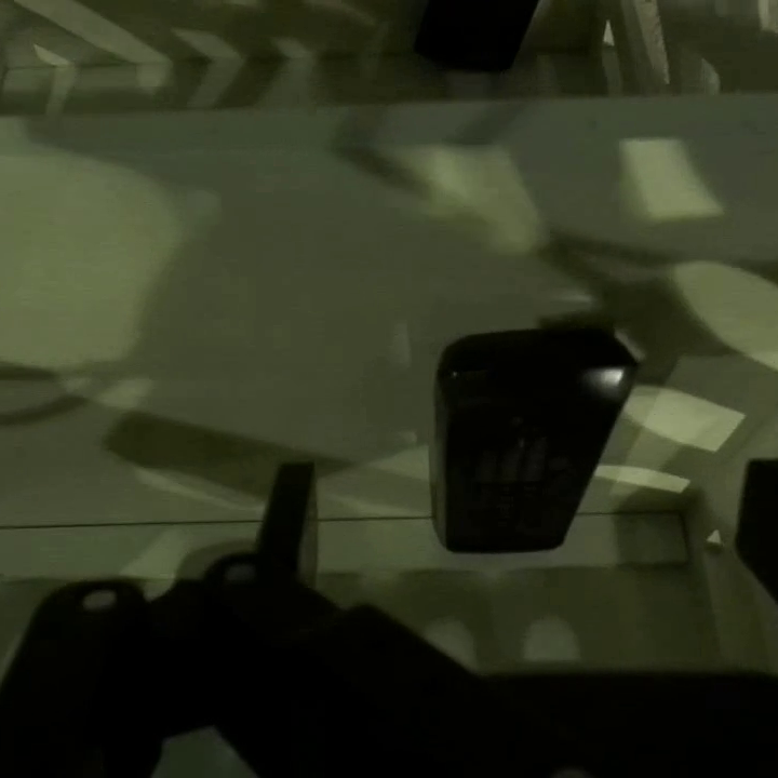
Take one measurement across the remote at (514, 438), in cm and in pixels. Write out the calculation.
Actual size ≈ 5.1 cm
Edges: (433, 436), (606, 442)
Size in the image = √((606 - 433)² + (442 - 436)²) = 173 px
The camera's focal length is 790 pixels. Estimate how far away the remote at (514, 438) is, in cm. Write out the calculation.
Depth = focal length · actual size / size in the image = 790 · 5.1 / 173 = 23.3 cm
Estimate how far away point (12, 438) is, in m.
0.27
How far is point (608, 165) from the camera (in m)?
0.16
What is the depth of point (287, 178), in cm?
16.3
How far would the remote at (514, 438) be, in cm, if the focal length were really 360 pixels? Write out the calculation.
Depth = focal length · actual size / size in the image = 360 · 5.1 / 173 = 10.6 cm
